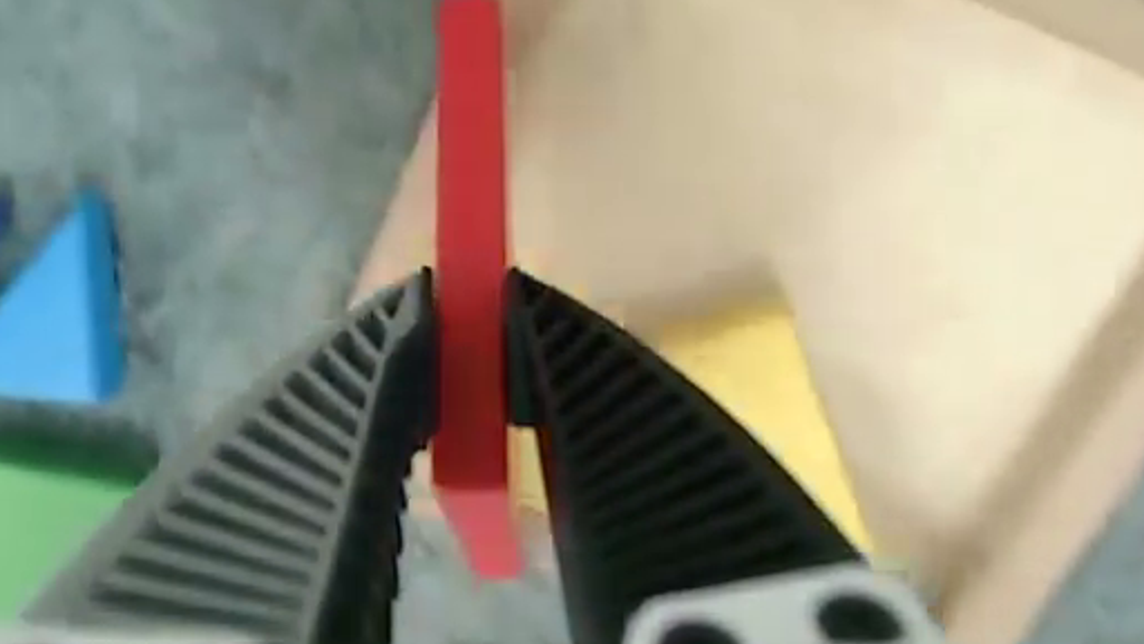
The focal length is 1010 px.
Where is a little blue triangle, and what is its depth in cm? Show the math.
Position in the image: (56, 314)
Endpoints: (8, 285), (119, 379)
Size in the image = √((119 - 8)² + (379 - 285)²) = 145 px
True size ≈ 2.4 cm
Distance from the camera = focal length · true size / size in the image = 1010 · 2.4 / 145 = 16.7 cm
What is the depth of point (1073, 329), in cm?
15.9
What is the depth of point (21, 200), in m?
0.17
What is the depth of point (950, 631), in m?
0.17
